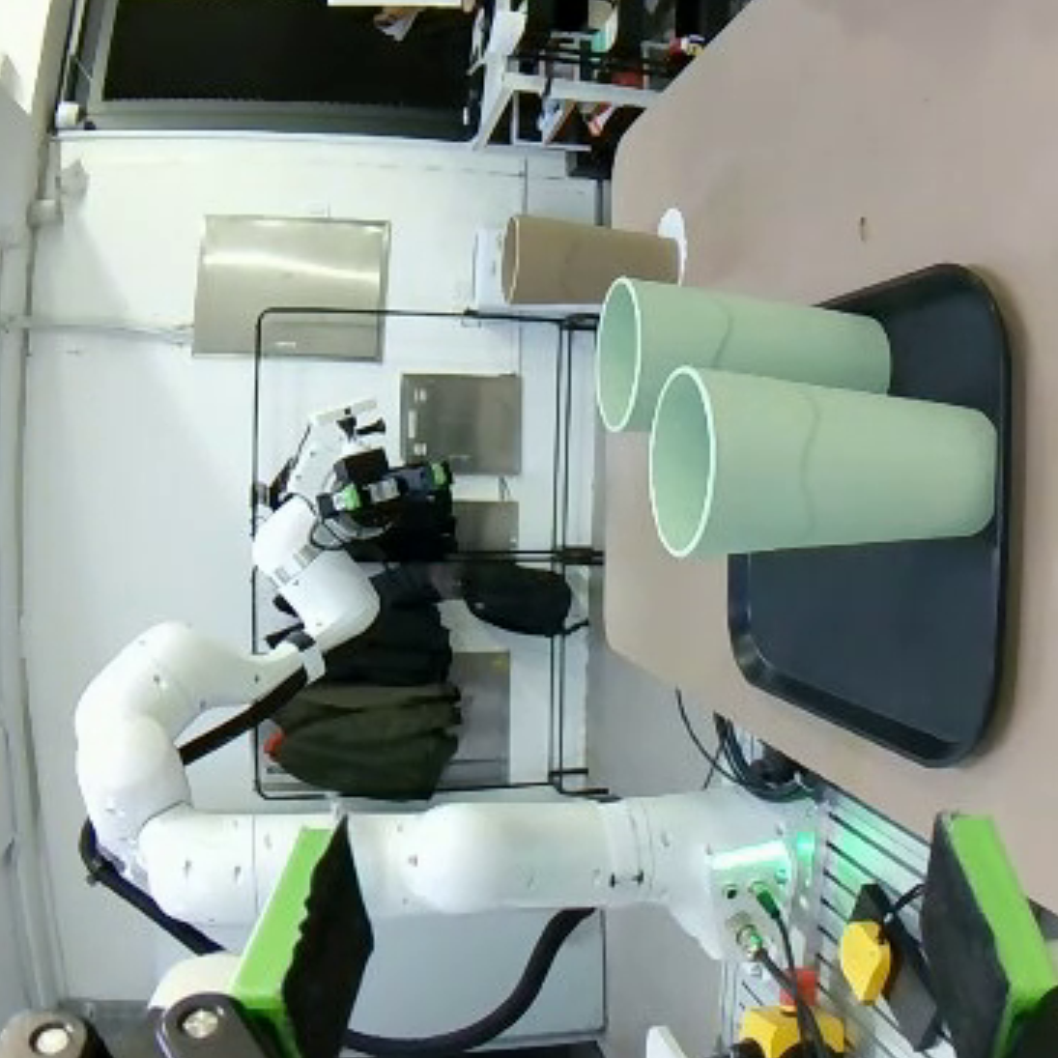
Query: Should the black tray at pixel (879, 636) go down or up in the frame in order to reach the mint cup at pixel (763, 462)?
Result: up
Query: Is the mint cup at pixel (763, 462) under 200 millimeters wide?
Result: Yes.
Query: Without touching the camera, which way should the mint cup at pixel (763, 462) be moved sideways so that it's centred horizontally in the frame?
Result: left
